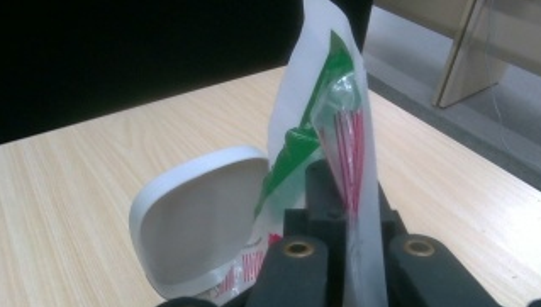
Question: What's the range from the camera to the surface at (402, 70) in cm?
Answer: 209.0

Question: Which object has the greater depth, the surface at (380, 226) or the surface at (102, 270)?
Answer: surface at (102, 270)

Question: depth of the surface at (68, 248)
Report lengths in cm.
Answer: 34.1

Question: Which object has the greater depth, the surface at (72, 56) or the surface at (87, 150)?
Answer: surface at (72, 56)

